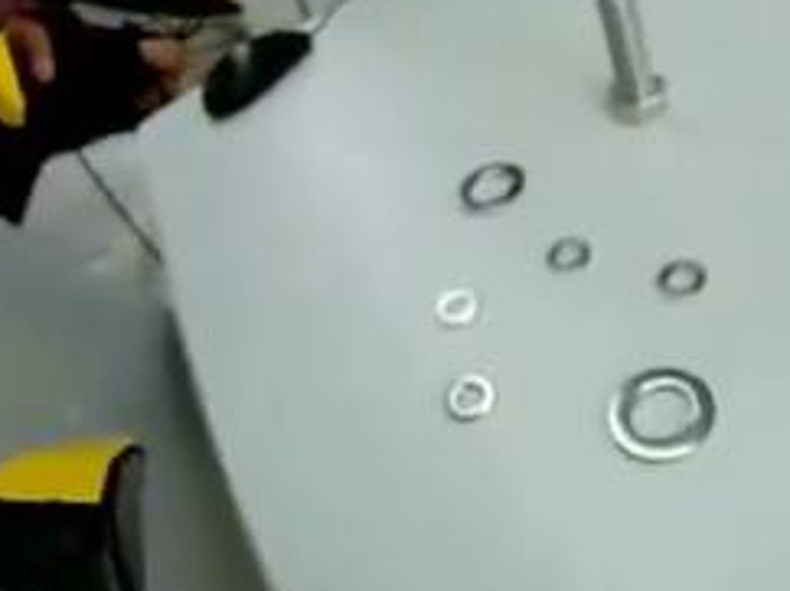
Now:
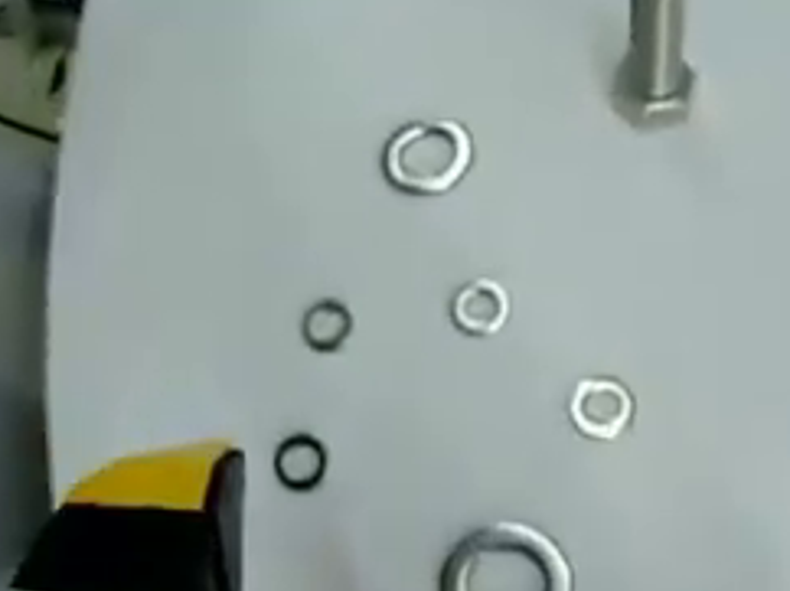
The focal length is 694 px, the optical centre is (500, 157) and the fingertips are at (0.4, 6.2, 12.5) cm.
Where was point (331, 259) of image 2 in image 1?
[444, 269]
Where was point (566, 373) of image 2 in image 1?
[649, 272]
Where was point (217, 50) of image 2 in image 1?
[289, 181]
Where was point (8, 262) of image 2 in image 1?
[151, 368]
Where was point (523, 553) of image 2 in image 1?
[666, 390]
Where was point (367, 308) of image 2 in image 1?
[484, 287]
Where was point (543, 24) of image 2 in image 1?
[540, 84]
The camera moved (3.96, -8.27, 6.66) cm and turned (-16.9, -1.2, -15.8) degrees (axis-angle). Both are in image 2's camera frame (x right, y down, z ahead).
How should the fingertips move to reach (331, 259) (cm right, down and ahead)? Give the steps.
Same point in image 1: (444, 269)
Lens distortion: small
Without the rotation = (444, 269) rotated by (16.9, 1.2, 15.8) degrees = (458, 48)
Shift in y = 48 - 259 = -211 px
Pixels from centre = 48 - 157 = -109 px
Depth = (focal length * move down - pixels from centre * move ahead) / shift = (694 * (-8.27) - (-109) * 6.66) / (-211) = (-5739.38 - (-725.94)) / (-211) = -5013.44 / (-211) = 23.8 cm
Right of the camera: about -5.9 cm
Down from the camera: about 3.6 cm
From the fingertips = (right, down, depth) - fingertips = (-5.9, 3.6, 23.8) - (0.4, 6.2, 12.5) = (-6.3, -2.6, 11.3) cm
Between the fingers? no
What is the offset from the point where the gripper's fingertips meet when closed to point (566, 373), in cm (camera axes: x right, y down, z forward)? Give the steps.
Same point in image 1: (649, 272)
Lens distortion: small
Without the rotation = (649, 272) rotated by (16.9, 1.2, 15.8) degrees = (653, 106)
Shift in y = 106 - 373 = -267 px
Pixels from centre = 106 - 157 = -51 px
Depth = (focal length * move down - pixels from centre * move ahead) / shift = (694 * (-8.27) - (-51) * 6.66) / (-267) = (-5739.38 - (-339.66)) / (-267) = -5399.72 / (-267) = 20.2 cm
Right of the camera: about 2.0 cm
Down from the camera: about 6.5 cm
From the fingertips = (right, down, depth) - fingertips = (2.0, 6.5, 20.2) - (0.4, 6.2, 12.5) = (1.6, 0.3, 7.7) cm
Between the fingers? no
